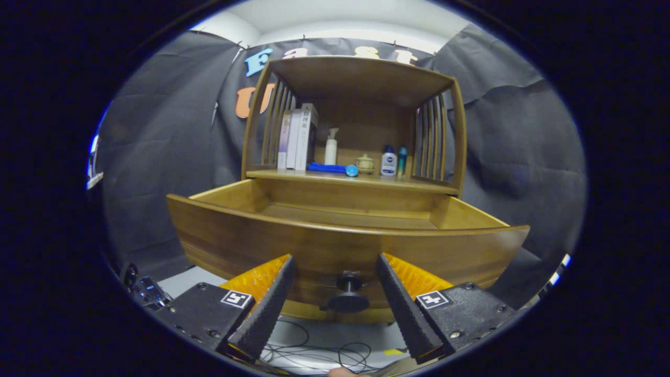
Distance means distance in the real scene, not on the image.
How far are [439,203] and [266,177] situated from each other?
456 mm

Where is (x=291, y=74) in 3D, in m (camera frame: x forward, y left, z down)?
(0.412, 0.163, -0.451)

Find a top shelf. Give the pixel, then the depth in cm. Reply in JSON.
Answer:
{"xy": [360, 79], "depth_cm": 44.2}

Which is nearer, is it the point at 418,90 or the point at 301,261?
the point at 301,261

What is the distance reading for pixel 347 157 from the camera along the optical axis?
0.696 m

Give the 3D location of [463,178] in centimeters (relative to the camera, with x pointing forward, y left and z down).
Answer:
(34.4, -31.6, -3.7)

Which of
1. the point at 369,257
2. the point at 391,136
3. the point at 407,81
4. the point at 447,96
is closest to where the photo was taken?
the point at 369,257

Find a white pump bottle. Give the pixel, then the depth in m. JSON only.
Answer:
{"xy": [331, 147], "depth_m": 0.639}

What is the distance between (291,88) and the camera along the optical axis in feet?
1.689

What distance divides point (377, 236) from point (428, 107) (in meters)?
0.637

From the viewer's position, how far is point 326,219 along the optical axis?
42.9cm

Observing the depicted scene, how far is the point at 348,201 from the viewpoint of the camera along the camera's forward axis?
46.7 cm

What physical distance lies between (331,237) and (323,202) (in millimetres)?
347

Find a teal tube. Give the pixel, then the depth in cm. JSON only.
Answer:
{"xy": [401, 159], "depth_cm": 67.3}

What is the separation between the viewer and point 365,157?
25.17 inches

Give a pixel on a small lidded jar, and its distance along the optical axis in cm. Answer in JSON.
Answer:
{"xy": [365, 163], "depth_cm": 62.0}

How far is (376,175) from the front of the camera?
62.7 cm

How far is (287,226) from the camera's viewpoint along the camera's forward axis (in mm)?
130

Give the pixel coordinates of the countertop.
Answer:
[419,184]

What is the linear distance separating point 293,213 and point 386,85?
57.5cm

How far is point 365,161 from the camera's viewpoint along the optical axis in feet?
2.025

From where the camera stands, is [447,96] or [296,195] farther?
[447,96]
